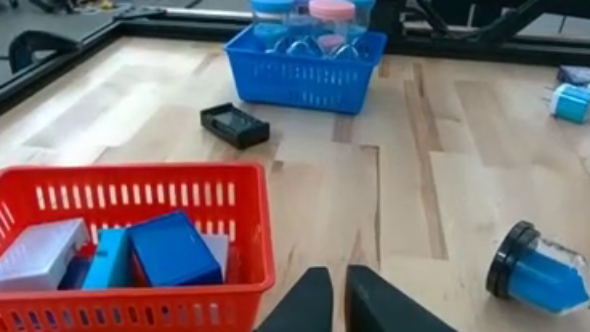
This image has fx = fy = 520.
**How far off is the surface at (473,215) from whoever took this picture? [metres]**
Approximately 0.373 m

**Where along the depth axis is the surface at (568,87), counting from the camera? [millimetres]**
Approximately 533 mm

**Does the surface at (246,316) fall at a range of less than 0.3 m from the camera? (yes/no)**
Yes

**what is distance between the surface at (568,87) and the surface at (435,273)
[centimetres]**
Approximately 32.5 cm

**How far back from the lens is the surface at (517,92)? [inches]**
Approximately 23.4 in

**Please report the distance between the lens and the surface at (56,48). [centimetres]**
Approximately 61.0 cm

